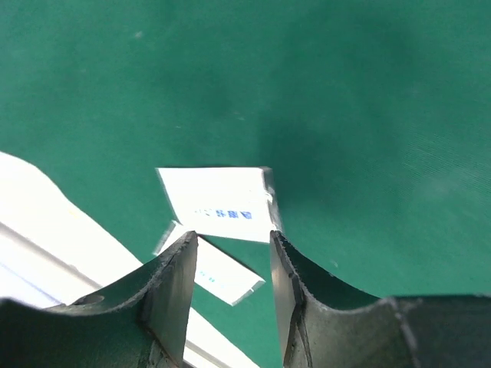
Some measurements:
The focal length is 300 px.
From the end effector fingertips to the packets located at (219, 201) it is 1.2 inches.
